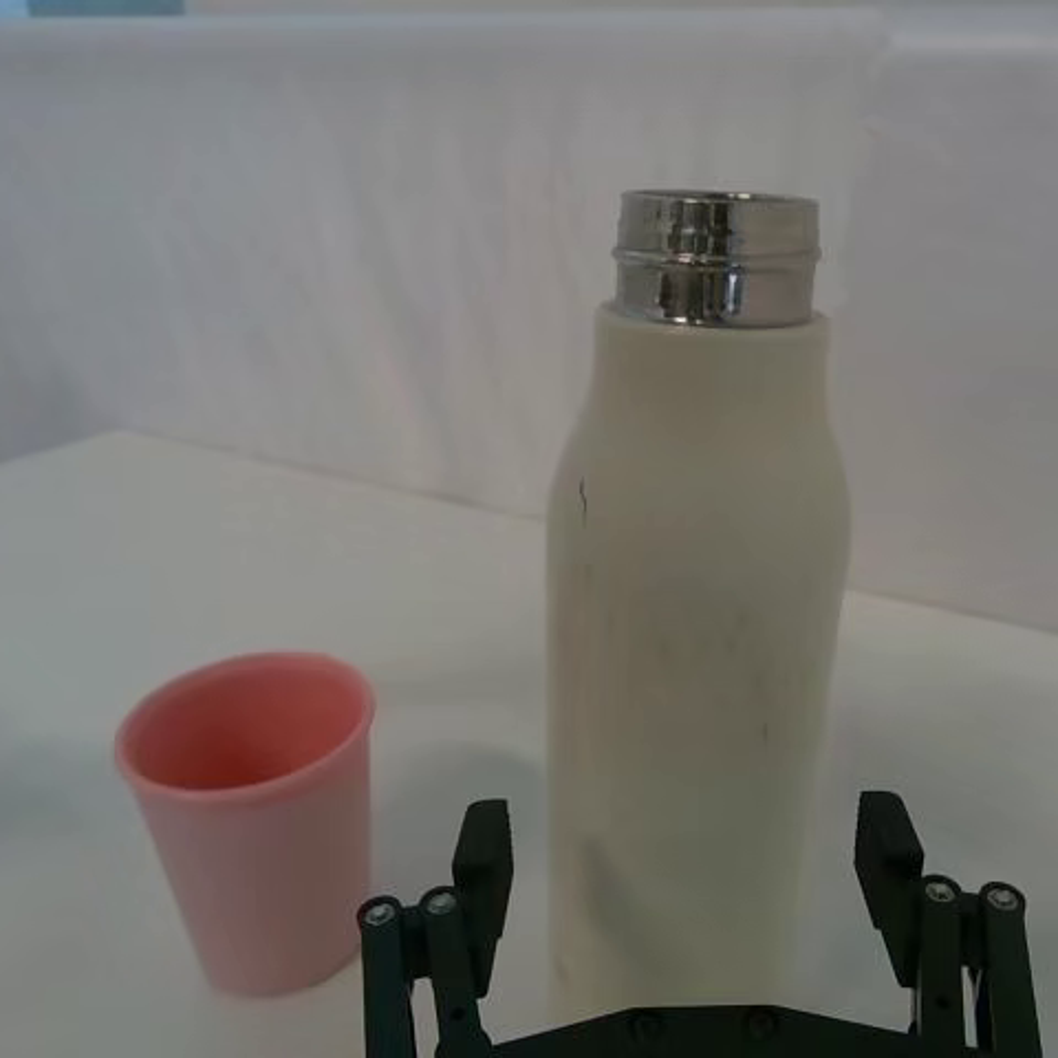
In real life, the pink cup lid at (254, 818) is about 99 mm long.
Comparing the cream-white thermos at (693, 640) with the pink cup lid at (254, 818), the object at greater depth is the pink cup lid.
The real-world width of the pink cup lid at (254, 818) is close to 58 mm.
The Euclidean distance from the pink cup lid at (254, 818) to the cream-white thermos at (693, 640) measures 131 mm.
